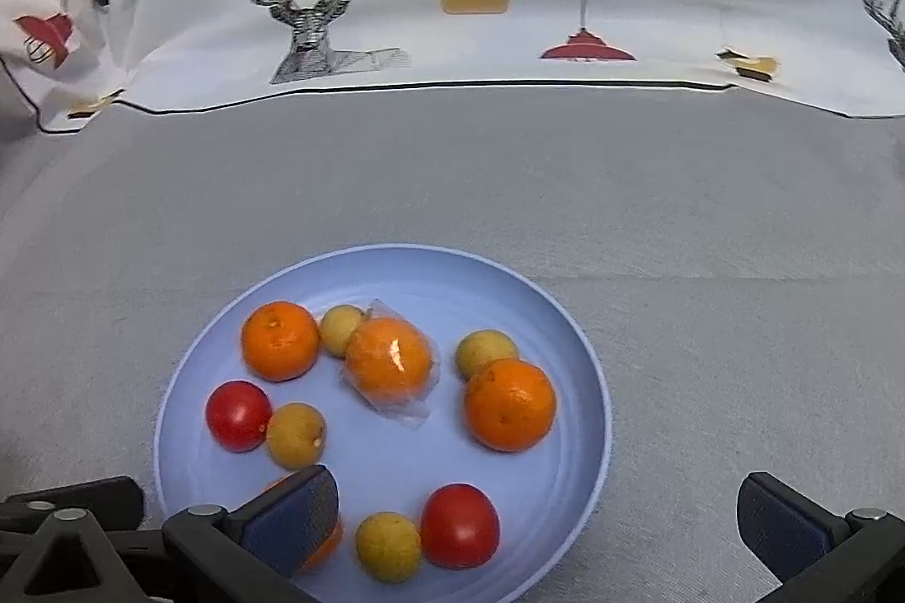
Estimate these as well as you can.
Query: Ignoring how they appear in the image, which is bigger: the yellow fruit seen at (x=386, y=537) or the orange seen at (x=509, y=403)?
(1) the yellow fruit
(2) the orange
Result: 2
Query: vertically in the picture, does the yellow fruit seen at (x=386, y=537) go down or up to reach the orange seen at (x=509, y=403)?
(1) up
(2) down
Result: 1
Query: With respect to the orange seen at (x=509, y=403), what is the relative position of the blue plate seen at (x=381, y=462) along the camera's left/right, up/down and forward/back axes?
(1) 0.056 m right, then 0.028 m down, then 0.014 m forward
(2) 0.056 m left, then 0.028 m up, then 0.014 m forward
(3) 0.056 m left, then 0.028 m down, then 0.014 m forward
(4) 0.056 m right, then 0.028 m up, then 0.014 m forward
Result: 3
